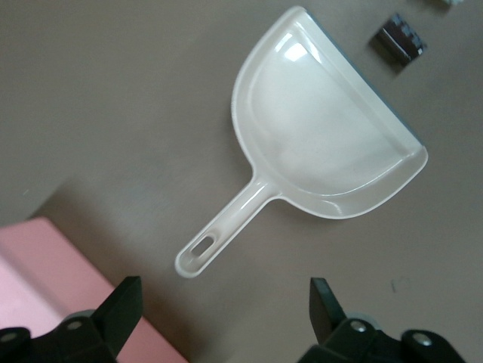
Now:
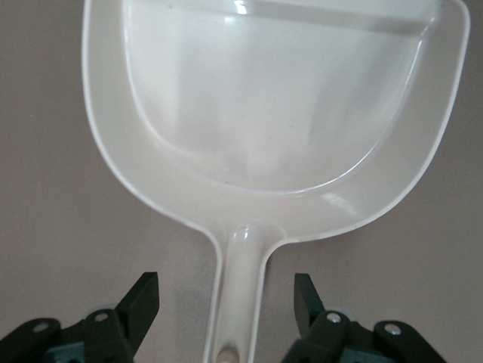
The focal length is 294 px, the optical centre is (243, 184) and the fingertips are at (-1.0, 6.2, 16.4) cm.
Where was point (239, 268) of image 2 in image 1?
[253, 195]
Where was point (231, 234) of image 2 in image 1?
[259, 180]
